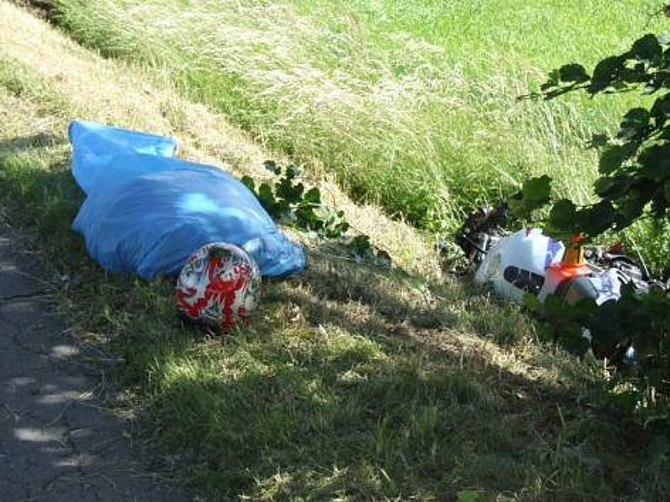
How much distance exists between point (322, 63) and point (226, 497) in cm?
576

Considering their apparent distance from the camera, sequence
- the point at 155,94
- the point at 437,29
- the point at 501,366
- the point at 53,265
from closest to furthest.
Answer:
the point at 501,366 < the point at 53,265 < the point at 155,94 < the point at 437,29

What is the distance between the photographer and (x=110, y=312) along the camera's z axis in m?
5.17

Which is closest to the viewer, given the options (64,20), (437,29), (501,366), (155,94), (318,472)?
(318,472)

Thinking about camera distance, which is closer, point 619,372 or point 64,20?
point 619,372

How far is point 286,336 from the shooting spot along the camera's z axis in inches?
194

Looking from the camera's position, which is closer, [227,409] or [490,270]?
[227,409]

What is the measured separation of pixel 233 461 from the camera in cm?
407

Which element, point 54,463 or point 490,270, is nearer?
point 54,463

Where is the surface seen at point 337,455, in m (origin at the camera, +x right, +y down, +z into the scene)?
(0.01, 0.73, 4.04)

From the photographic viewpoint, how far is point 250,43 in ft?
30.9

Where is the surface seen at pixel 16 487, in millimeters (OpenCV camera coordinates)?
(-1116, 828, 3988)

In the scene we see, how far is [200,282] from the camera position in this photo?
4.86 meters

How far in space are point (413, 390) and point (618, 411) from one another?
79 cm

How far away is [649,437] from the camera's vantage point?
13.8 feet

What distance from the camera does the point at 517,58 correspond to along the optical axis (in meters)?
9.74

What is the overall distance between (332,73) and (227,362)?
4661 millimetres

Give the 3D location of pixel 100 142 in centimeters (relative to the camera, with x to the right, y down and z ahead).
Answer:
(-137, -63, 664)

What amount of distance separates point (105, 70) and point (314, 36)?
5.70 ft

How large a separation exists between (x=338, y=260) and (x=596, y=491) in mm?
2393

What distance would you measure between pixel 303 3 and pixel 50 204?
20.2 feet

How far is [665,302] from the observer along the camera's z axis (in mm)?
4060

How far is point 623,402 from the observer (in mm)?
4226
